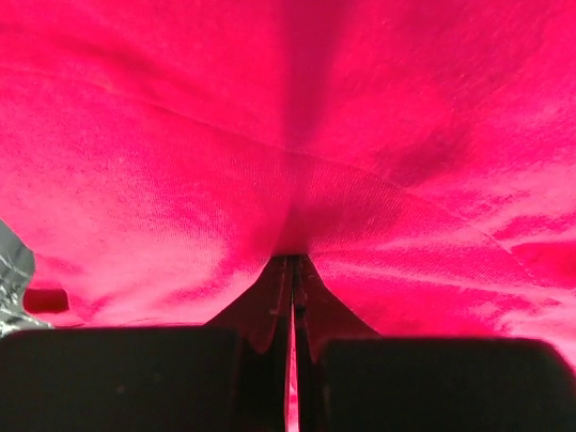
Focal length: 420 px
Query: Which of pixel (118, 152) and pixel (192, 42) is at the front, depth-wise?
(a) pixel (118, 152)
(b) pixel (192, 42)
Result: b
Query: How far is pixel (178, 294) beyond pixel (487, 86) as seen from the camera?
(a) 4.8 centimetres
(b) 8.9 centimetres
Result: b
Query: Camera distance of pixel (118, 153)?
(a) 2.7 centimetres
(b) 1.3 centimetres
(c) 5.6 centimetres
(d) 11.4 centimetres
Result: d
